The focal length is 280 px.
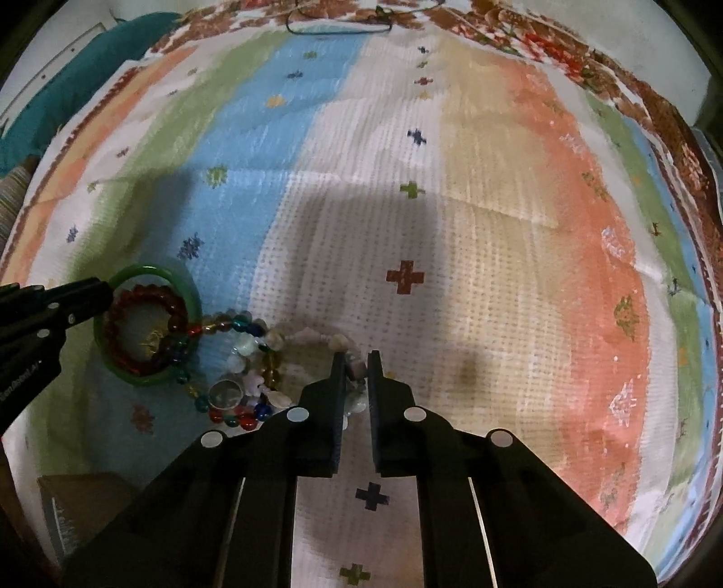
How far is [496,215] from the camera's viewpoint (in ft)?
0.53

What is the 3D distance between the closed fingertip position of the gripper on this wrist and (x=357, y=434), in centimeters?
3.1

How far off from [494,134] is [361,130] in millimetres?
120

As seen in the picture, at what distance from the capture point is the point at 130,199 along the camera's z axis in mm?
174

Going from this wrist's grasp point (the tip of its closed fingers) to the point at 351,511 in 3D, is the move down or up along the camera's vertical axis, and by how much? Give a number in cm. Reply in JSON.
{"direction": "down", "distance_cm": 7.0}

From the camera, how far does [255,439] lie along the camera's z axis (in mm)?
65

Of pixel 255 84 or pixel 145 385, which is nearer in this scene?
pixel 145 385

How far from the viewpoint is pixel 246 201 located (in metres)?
0.17

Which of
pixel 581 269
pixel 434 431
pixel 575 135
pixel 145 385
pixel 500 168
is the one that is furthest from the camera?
pixel 575 135

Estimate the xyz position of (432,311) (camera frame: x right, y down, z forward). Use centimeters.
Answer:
(3.7, 0.8, 14.1)

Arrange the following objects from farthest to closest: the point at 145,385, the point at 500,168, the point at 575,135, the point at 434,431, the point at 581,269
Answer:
the point at 575,135 > the point at 500,168 > the point at 581,269 > the point at 145,385 > the point at 434,431

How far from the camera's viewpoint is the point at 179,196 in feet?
0.56

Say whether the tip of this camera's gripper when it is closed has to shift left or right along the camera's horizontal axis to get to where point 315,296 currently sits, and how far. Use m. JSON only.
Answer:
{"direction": "left", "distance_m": 0.025}

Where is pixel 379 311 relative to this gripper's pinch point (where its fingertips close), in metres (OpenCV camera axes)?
(0.009, -0.029, 0.012)

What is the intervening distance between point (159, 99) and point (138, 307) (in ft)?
1.05

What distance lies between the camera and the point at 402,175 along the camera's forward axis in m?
0.17

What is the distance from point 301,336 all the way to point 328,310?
0.063ft

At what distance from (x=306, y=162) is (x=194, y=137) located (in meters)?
0.13

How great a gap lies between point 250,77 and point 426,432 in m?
0.37

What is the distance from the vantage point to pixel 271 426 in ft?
0.23

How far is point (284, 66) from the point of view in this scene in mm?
240

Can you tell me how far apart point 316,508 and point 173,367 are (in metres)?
0.11

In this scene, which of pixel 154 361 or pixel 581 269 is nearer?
pixel 154 361

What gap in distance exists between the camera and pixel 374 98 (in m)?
0.20

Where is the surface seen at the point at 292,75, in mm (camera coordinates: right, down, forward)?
(-76, -245, 230)

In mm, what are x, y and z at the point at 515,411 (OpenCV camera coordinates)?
(84, 62, 124)

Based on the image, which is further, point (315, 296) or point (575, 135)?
point (575, 135)
